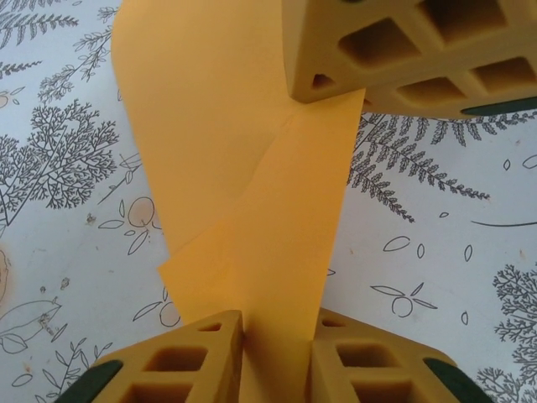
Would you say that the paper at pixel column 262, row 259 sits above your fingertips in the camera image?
yes
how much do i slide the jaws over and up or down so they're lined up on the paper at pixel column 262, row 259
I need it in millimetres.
left: 3, then up: 22
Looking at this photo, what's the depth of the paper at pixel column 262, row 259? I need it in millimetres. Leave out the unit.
85
